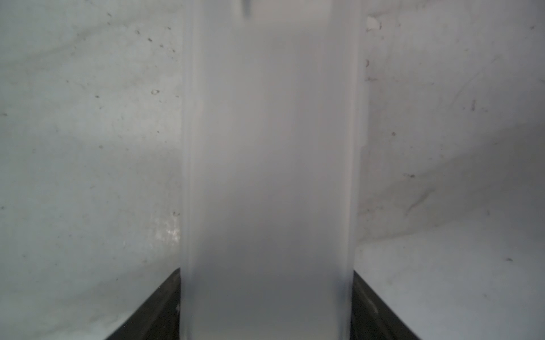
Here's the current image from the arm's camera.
### Give me the depth of point x=363, y=31. Answer in inches.
Roughly 3.8 inches

### Find the depth of point x=480, y=110. Answer in inches.
Roughly 4.0 inches

### Work out how far point x=97, y=223 is from point x=152, y=178. Answer in inches.
Roughly 1.4 inches

### Need depth of point x=41, y=249 from the camera. Answer in inches.
Roughly 3.8 inches

### What's the distance to point x=85, y=144 from the camera position? Answer in inches.
Roughly 3.7 inches

### So how far away from us is point x=152, y=178 in this picture? Answer in inches.
Roughly 3.8 inches

